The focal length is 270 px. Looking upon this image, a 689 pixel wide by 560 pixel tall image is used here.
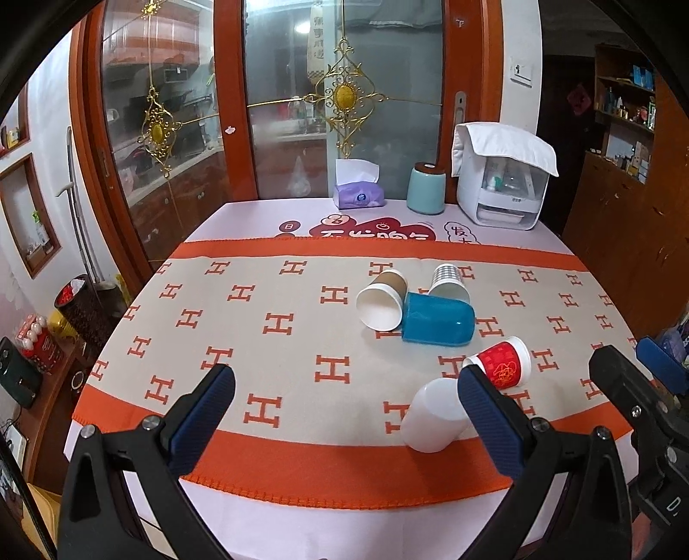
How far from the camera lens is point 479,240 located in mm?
605

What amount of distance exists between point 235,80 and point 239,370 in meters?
0.78

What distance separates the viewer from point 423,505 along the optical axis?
20.3 centimetres

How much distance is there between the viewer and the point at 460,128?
0.58 metres

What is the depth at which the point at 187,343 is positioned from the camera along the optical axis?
370mm

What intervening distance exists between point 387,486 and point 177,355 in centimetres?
35.1

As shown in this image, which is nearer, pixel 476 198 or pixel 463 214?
pixel 476 198

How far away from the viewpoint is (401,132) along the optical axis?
0.69 m

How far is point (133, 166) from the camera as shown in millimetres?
778

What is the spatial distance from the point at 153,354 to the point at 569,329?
755mm

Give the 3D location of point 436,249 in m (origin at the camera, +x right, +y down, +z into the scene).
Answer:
(0.209, -0.095, 0.563)

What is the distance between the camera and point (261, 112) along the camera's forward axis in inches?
25.30

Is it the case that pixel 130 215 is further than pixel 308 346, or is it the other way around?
pixel 130 215

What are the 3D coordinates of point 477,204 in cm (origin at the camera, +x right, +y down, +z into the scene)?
(36.4, -23.6, 62.2)

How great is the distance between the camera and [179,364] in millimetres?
340

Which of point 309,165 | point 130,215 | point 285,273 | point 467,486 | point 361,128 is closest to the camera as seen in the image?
point 467,486

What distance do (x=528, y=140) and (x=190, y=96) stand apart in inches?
42.08

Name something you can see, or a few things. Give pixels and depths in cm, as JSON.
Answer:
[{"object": "teal canister", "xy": [426, 189], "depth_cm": 66.0}, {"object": "purple tissue box", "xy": [358, 193], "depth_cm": 70.5}, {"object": "towel", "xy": [506, 144], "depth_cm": 49.5}]
